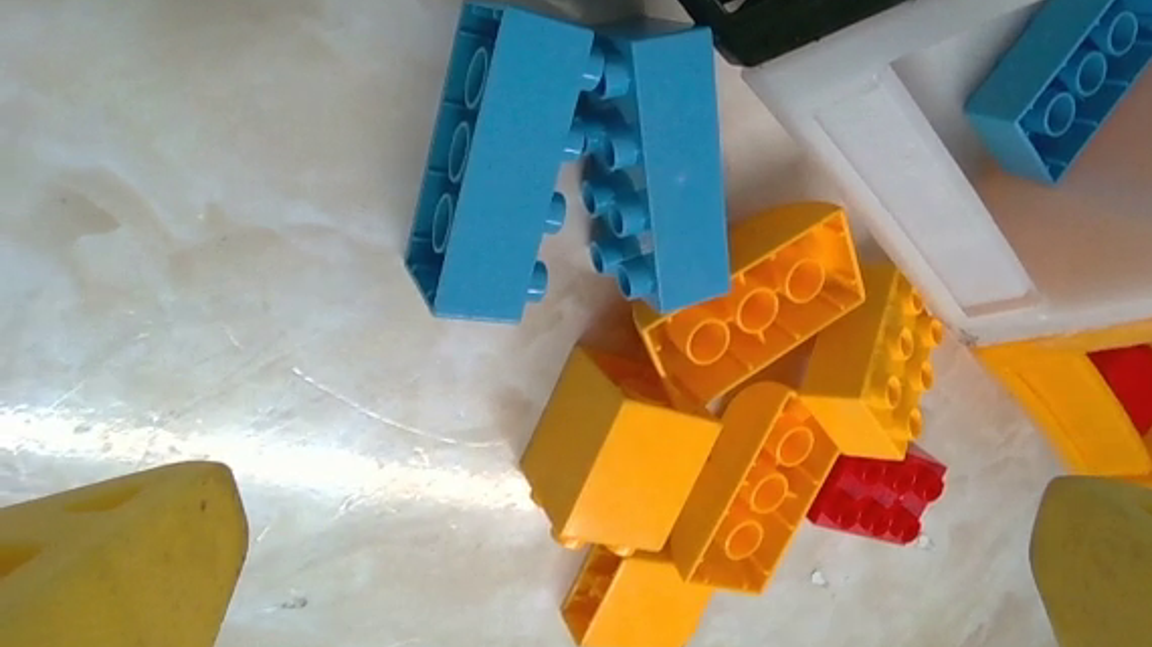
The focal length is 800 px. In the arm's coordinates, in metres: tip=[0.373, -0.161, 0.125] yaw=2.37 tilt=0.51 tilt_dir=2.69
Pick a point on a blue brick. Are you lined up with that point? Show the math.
Blue brick: at (1084, 49)
Going straight down, the gripper lands at: (454, 285)
Offset right in the picture: about 0.194 m
Offset up in the picture: about 0.040 m
Picture right, in the arm's axes = (cos(yaw), sin(yaw)) = (cos(2.37), sin(2.37)) = (-0.717, 0.697)
Picture up, in the arm's axes = (-sin(yaw), cos(yaw)) = (-0.697, -0.717)
Move = offset right * picture right + offset up * picture up = 0.194 * (-0.717, 0.697) + 0.040 * (-0.697, -0.717) = (-0.167, 0.107) m
Goal = tip + move = (0.373, -0.161) + (-0.167, 0.107) = (0.206, -0.054) m
Length of the move = sqrt((-0.167)^2 + 0.107^2) = 0.198 m
Lined up (within 0.02 m)? 0.198 >= 0.02, so no
